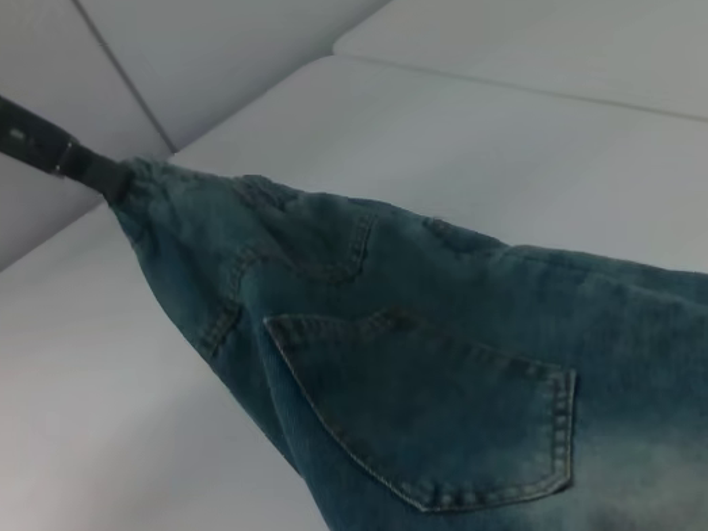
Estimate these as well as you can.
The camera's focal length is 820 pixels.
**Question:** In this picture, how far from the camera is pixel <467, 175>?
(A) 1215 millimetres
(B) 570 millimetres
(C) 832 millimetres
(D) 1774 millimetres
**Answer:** B

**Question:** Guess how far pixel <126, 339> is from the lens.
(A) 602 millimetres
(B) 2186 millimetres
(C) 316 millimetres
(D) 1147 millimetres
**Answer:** A

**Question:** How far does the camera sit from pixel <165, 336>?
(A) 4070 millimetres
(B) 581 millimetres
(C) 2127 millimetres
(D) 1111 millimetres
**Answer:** B

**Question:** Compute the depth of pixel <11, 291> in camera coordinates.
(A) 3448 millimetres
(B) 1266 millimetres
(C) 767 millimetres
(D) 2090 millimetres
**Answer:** C

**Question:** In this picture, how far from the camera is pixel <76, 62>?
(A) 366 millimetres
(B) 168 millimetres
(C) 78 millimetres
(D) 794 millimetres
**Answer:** D

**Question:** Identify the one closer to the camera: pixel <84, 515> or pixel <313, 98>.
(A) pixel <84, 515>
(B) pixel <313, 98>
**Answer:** A

